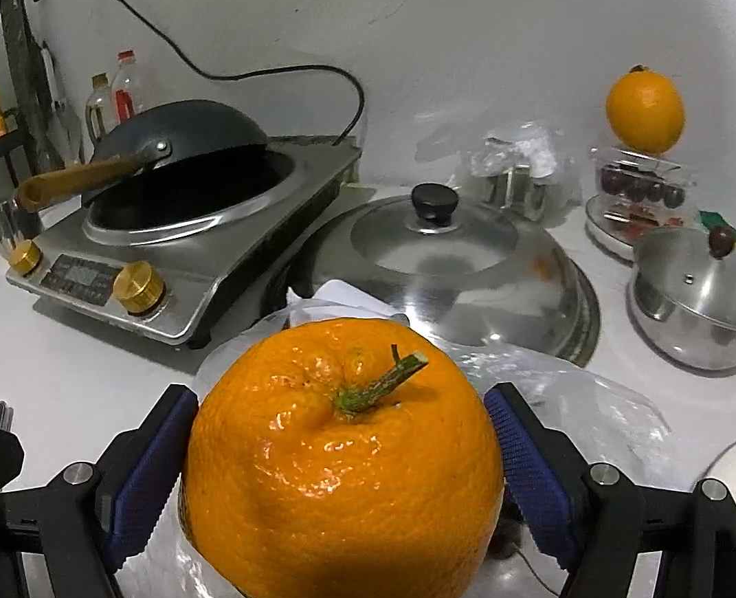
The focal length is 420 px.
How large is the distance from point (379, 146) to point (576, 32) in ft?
1.13

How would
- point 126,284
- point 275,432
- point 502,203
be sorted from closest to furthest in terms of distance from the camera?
point 275,432
point 126,284
point 502,203

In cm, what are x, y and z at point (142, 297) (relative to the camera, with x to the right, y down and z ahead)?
(-16.7, 0.1, 28.4)

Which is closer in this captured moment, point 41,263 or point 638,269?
point 638,269

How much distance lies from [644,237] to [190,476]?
15.93 inches

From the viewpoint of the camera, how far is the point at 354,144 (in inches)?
24.86

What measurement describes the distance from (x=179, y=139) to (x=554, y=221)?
49.4 centimetres

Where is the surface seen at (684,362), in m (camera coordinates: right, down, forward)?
(0.272, 0.059, 0.286)

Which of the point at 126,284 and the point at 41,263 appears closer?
the point at 126,284

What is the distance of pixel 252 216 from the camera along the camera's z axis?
1.273 ft

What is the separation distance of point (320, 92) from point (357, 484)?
640mm

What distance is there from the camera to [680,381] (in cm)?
28.2

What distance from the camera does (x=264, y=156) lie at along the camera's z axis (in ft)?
1.75

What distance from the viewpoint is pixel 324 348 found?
10.1 cm

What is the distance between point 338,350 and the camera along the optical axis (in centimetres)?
10.1

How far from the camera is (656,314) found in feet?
0.97

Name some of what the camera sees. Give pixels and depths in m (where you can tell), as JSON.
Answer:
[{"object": "small lidded pot", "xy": [704, 299], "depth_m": 0.263}, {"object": "clear plastic bag", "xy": [574, 412]}, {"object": "steel lid", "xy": [450, 268], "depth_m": 0.333}, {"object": "clear fruit stand", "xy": [639, 196]}]

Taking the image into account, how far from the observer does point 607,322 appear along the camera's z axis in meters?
0.35
